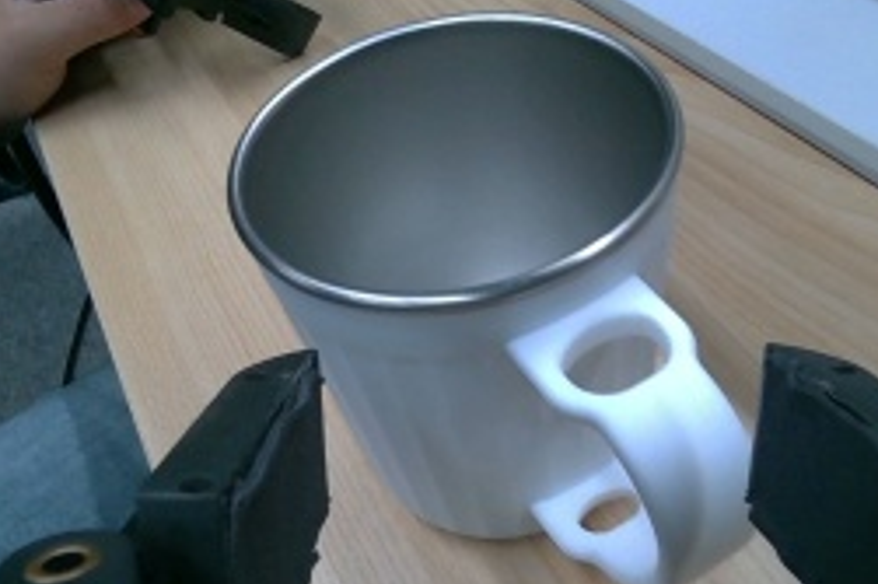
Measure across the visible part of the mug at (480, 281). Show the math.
Real span ≈ 12.4 cm
Endpoints: (425, 21), (534, 531)
Apparent span = sqrt((534 - 425)^2 + (531 - 21)^2) = 522 px
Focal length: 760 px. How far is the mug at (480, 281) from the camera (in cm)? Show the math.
Depth = focal length * real span / apparent span = 760 * 12.4 / 522 = 18.1 cm
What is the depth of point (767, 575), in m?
0.185
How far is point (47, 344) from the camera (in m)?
1.188
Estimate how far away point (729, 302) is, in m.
0.238
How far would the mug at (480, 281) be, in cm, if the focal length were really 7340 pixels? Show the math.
Depth = focal length * real span / apparent span = 7340 * 12.4 / 522 = 174.4 cm
